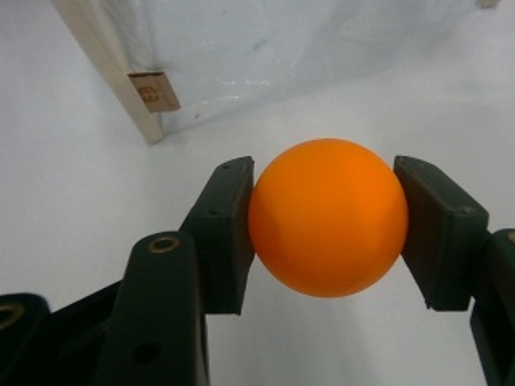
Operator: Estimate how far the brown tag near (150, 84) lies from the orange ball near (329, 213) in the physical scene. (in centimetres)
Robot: around 13.9 cm
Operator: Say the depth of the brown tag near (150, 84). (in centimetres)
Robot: around 17.8 cm
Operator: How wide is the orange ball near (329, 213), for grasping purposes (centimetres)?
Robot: around 4.1 cm
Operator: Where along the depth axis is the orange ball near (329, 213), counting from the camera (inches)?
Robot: around 3.3 in
